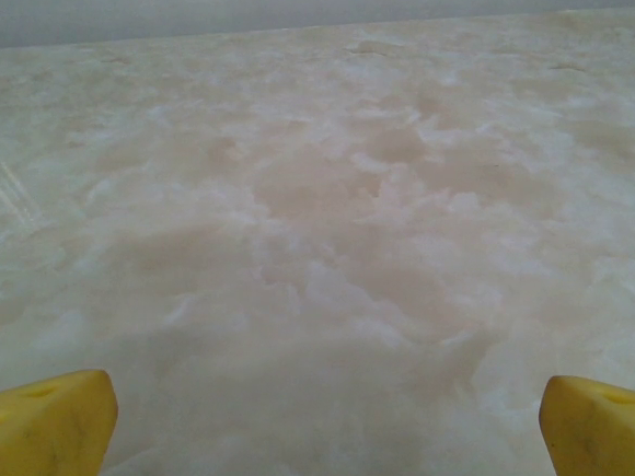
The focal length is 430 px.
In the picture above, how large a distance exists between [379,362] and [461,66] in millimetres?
267

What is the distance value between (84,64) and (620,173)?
0.406 metres

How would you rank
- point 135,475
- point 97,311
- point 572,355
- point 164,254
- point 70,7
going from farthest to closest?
1. point 70,7
2. point 164,254
3. point 97,311
4. point 572,355
5. point 135,475

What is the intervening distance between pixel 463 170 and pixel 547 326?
0.106 meters

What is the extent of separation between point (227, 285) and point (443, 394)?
0.340 feet

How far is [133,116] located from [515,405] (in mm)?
290

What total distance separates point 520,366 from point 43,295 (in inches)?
8.23

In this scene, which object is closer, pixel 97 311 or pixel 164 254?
pixel 97 311

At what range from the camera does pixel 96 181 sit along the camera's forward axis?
25.5 centimetres

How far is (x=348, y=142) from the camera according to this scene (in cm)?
27.2

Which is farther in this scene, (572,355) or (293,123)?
(293,123)

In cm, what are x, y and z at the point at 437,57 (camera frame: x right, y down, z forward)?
(9.9, -14.8, 35.1)

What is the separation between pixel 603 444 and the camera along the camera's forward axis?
0.074 m

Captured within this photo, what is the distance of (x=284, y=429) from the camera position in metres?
0.153

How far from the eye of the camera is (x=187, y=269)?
8.10 inches

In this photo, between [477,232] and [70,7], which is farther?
[70,7]

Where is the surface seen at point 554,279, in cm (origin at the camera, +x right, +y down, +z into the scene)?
(10.8, 1.9, 19.4)

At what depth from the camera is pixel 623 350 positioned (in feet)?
0.553

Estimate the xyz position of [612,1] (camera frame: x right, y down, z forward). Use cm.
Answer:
(29.9, -23.9, 42.7)

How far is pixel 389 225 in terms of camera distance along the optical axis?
22.0cm

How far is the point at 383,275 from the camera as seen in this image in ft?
0.652

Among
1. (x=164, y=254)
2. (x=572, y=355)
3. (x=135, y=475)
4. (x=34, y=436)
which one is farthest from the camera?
(x=164, y=254)

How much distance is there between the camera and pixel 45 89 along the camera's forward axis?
33.6 centimetres
